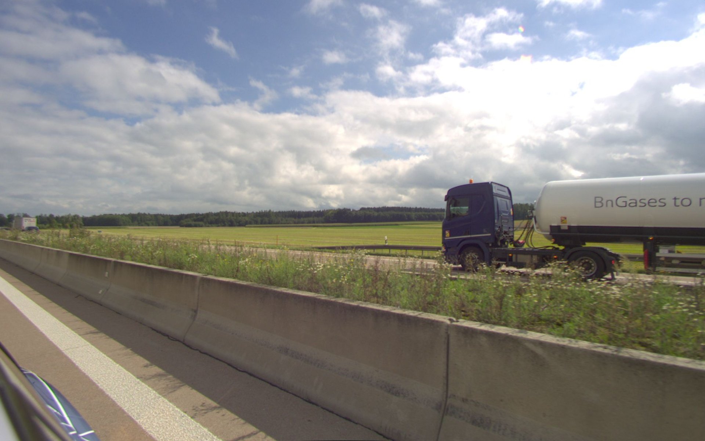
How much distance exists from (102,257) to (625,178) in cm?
1465

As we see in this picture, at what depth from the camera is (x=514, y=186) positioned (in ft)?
43.5

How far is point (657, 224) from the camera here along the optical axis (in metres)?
10.8

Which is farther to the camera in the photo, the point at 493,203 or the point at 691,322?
the point at 493,203

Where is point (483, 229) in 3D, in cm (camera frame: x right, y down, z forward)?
(517, 36, 1388)

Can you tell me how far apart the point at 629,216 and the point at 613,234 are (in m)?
0.66

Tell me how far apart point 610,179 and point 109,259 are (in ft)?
46.5

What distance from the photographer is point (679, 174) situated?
10770 millimetres

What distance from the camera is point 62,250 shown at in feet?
34.1

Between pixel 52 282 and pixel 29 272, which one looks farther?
pixel 29 272

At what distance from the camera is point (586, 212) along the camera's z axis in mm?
12324

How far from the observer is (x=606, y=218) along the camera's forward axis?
37.9ft

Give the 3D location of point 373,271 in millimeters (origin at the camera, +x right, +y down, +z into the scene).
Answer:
(1001, 1916, 13985)

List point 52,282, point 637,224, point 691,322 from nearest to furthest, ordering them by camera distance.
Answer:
point 691,322, point 52,282, point 637,224

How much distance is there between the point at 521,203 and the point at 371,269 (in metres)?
6.04

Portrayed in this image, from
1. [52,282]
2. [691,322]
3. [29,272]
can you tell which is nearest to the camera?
[691,322]

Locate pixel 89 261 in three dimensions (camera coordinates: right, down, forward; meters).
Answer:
(-5.65, 0.90, 8.04)

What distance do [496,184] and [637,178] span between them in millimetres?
4133

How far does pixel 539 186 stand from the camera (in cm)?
1275

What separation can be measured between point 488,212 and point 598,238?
11.6ft

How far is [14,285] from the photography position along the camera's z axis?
923 cm

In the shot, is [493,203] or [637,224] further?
[493,203]

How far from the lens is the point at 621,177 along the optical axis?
1167cm
